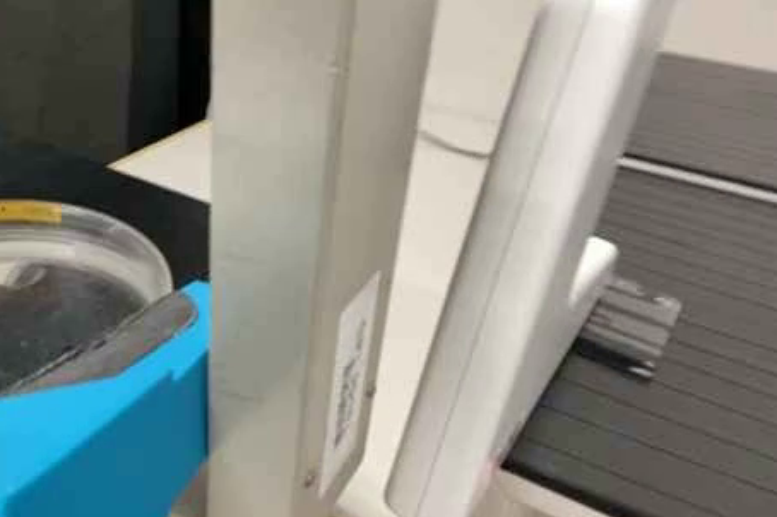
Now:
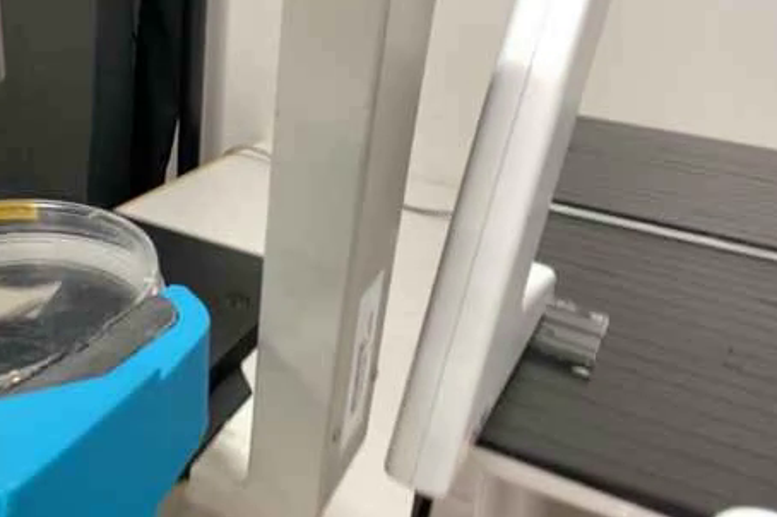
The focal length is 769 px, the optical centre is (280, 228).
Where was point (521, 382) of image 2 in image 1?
[565, 383]
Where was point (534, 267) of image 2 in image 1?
[591, 242]
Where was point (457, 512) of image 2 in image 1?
out of view
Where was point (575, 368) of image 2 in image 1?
[634, 368]
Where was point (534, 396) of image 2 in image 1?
[580, 402]
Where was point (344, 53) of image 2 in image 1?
out of view
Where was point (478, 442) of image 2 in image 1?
[505, 465]
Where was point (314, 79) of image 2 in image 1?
[261, 22]
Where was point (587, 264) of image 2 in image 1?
[660, 233]
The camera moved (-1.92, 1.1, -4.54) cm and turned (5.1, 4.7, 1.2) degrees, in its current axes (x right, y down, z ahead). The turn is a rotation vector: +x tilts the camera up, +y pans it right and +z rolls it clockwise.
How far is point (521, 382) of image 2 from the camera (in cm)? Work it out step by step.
In image 1: (565, 383)
Lens distortion: small
Without the rotation = (565, 383) rotated by (-5.1, -4.7, -1.2) degrees = (504, 445)
Shift in y = 445 - 382 = 63 px
Pixels from centre = 445 - 228 = 217 px
Depth = (focal length * move down - pixels from centre * move ahead) / shift = (769 * 1.1 - 217 * (-4.54)) / 63 = (845.9 - (-985.18)) / 63 = 1831.08 / 63 = 29.1 cm
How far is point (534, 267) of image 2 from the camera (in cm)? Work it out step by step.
In image 1: (591, 242)
Lens distortion: small
Without the rotation = (591, 242) rotated by (-5.1, -4.7, -1.2) degrees = (522, 304)
Shift in y = 304 - 267 = 37 px
Pixels from centre = 304 - 228 = 76 px
Depth = (focal length * move down - pixels from centre * move ahead) / shift = (769 * 1.1 - 76 * (-4.54)) / 37 = (845.9 - (-345.04)) / 37 = 1190.94 / 37 = 32.2 cm
